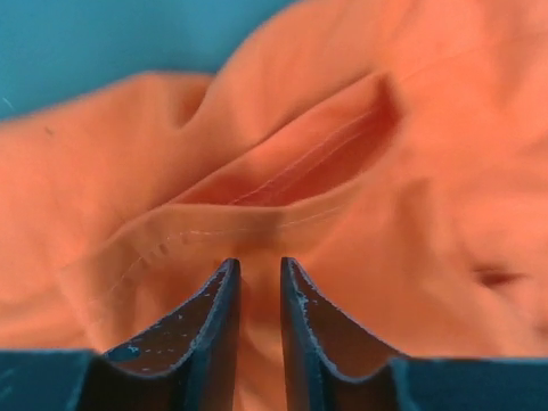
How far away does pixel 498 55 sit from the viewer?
0.504ft

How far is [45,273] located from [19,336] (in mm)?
29

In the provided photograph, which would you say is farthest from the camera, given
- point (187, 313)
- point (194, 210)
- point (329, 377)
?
point (194, 210)

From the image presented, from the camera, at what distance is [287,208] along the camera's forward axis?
0.488 ft

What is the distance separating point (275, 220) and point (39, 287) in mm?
94

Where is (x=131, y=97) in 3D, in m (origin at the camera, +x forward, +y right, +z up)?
(0.157, -0.050, 0.038)

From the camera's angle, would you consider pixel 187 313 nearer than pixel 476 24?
Yes

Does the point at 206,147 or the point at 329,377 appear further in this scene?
the point at 206,147

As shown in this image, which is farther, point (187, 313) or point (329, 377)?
point (187, 313)

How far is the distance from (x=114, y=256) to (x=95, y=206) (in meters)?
0.02

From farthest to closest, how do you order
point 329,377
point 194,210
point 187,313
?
point 194,210 → point 187,313 → point 329,377

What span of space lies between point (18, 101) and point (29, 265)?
0.199 ft

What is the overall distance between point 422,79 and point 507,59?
0.096 ft

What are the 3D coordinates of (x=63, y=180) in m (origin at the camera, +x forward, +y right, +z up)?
(0.161, -0.076, 0.009)

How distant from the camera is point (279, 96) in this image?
15.3 centimetres

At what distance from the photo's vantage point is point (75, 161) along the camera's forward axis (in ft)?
0.53

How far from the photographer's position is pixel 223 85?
0.489 ft

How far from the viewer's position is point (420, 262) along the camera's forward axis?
0.508 ft

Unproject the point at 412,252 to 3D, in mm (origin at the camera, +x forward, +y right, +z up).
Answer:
(156, 49, -16)

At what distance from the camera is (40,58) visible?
6.30 inches

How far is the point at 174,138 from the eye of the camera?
0.507 ft

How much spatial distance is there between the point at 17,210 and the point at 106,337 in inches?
2.28

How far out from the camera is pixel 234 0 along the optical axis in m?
0.16
